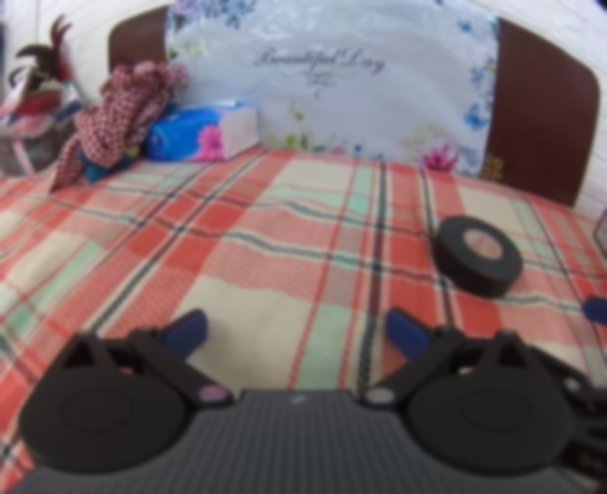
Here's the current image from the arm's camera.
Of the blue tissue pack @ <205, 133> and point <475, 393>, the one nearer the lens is point <475, 393>.
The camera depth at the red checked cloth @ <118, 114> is 27 centimeters.
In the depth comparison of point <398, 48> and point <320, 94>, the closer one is point <398, 48>.
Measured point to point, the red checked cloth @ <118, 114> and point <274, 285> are 30 centimeters apart.
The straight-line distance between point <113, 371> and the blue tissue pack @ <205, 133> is 30 centimeters.
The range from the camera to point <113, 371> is 6 centimeters.
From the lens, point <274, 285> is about 17 centimeters away.
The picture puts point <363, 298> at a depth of 16 centimeters.
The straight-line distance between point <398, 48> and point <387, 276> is 29 centimeters.
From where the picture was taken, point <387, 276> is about 17 centimeters away.
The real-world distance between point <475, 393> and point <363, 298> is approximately 11 centimeters.
